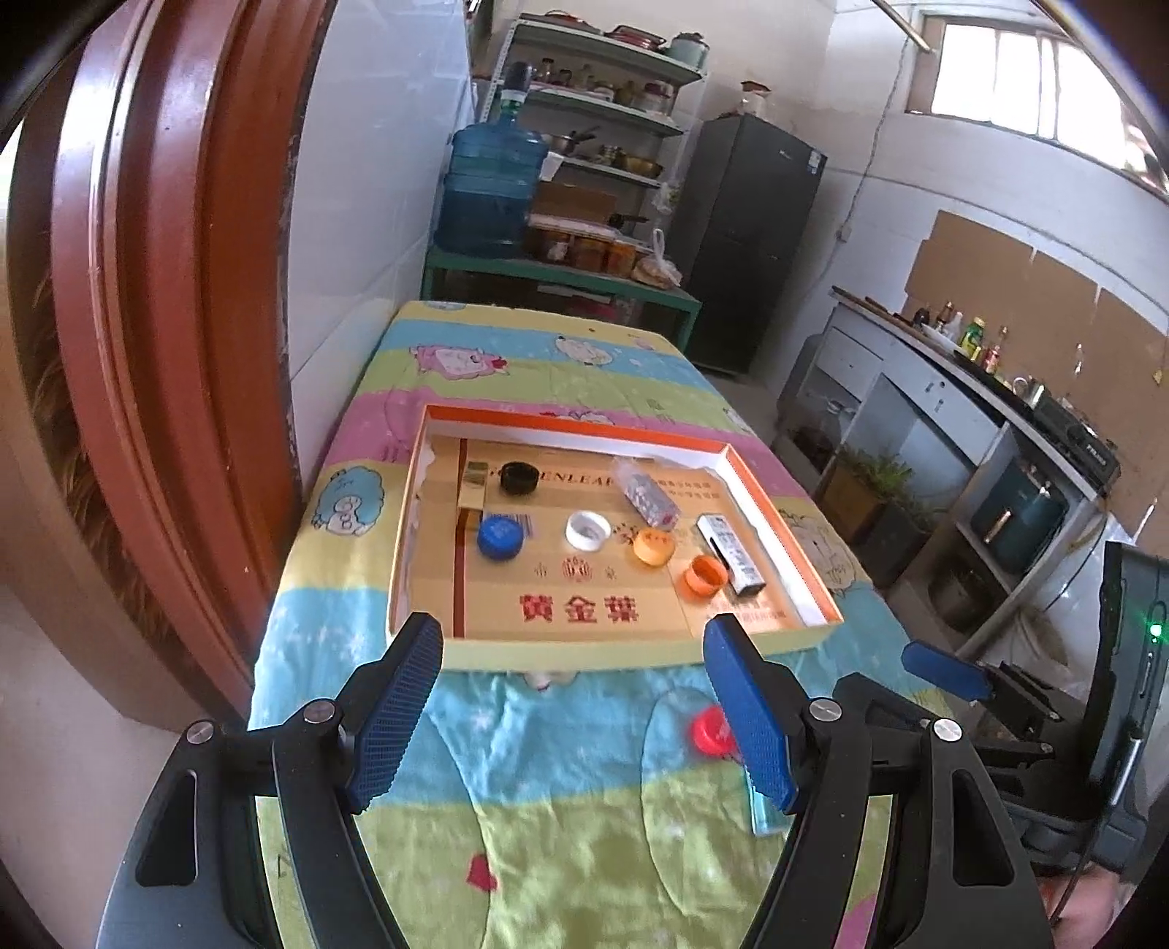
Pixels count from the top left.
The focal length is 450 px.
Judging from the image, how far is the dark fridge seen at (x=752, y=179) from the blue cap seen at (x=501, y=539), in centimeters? It's about 233 cm.
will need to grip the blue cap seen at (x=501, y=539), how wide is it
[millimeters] Somewhere near 30 mm.
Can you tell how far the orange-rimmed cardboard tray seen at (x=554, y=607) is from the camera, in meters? I'd say 0.27 m.
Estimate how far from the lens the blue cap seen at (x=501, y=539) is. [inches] The camera is 11 in from the blue cap seen at (x=501, y=539).
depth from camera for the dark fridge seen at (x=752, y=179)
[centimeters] Maybe 169 cm.
